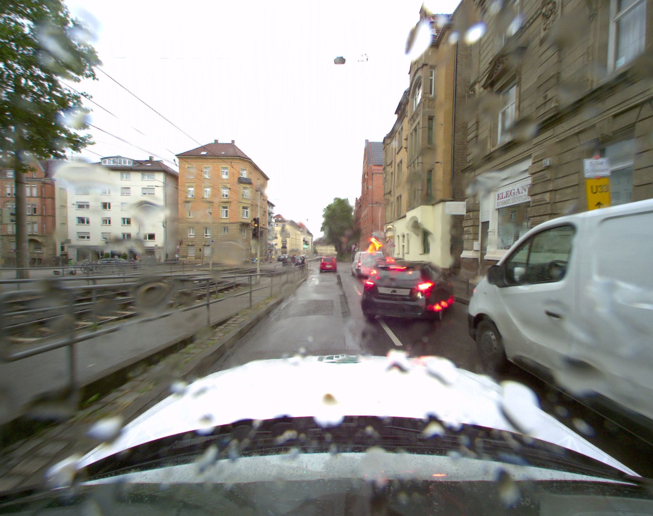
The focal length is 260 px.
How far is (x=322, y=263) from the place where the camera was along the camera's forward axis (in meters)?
25.2

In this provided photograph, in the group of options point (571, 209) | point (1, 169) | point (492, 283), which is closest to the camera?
point (1, 169)

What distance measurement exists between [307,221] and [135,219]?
130 feet

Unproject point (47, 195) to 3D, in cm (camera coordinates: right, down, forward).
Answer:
(-5099, -1120, 4997)

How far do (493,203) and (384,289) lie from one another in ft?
26.8

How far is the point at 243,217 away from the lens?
4906 centimetres

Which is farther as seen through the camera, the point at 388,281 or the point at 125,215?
the point at 125,215

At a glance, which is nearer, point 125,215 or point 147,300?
point 147,300

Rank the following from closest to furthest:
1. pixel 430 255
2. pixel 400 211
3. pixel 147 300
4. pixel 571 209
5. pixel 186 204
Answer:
pixel 571 209
pixel 147 300
pixel 430 255
pixel 400 211
pixel 186 204

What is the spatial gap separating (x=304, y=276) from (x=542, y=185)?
1540 centimetres

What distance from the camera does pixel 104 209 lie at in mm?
49978

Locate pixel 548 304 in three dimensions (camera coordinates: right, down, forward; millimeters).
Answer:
(2128, 437, 2436)

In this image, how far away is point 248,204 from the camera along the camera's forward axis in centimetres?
4941

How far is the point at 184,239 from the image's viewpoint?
49453mm

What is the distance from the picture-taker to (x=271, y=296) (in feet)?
30.6

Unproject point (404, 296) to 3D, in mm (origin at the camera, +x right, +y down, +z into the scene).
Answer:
(1669, 810, 5515)

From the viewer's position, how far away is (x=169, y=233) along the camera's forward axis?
51794 millimetres

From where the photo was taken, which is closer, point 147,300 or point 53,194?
point 147,300

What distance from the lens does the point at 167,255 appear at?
5122cm

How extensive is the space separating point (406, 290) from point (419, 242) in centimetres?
1591

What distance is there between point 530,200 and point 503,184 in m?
2.27

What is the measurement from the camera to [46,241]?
50.2 meters

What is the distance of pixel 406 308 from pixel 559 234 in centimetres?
357
